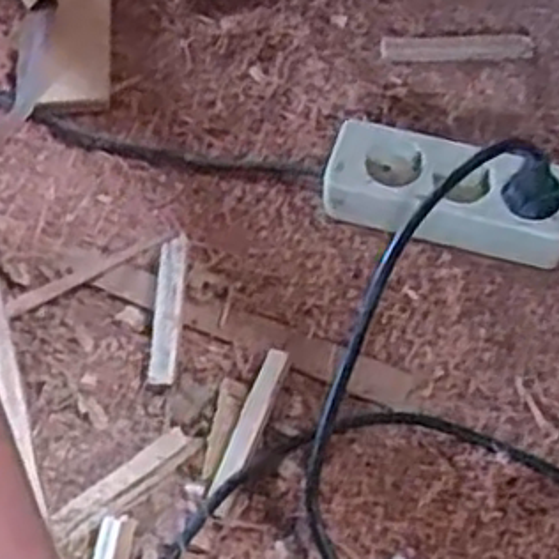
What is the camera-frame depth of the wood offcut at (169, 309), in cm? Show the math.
Edge pixels: (174, 236), (160, 386)
Actual size across the view ≈ 9.3 cm
Size in the image = √((174 − 160)² + (386 − 236)²) = 151 px
Focal length ≈ 1030 px
Distance = focal length × actual size / size in the image = 1030 × 9.3 / 151 = 63.4 cm
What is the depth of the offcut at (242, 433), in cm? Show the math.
Edge pixels: (283, 351), (215, 514)
Actual size across the view ≈ 10.1 cm
Size in the image = √((283 − 215)² + (514 − 351)²) = 177 px
Distance = focal length × actual size / size in the image = 1030 × 10.1 / 177 = 58.8 cm
